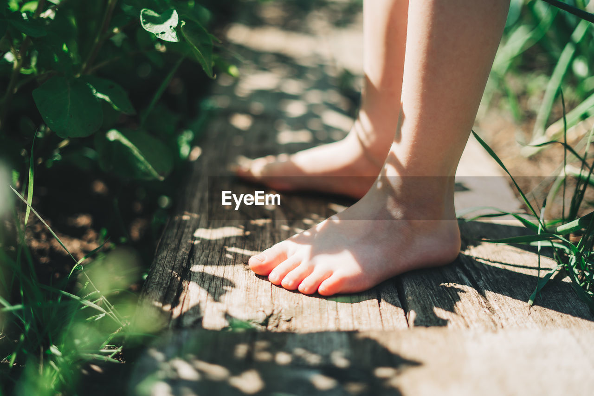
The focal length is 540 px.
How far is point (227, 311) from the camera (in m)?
0.409
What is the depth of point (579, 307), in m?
0.421
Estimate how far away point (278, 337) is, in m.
0.389
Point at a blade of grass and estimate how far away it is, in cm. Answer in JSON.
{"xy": [558, 79], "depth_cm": 63.2}
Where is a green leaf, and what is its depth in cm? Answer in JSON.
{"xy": [507, 172], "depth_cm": 41.5}
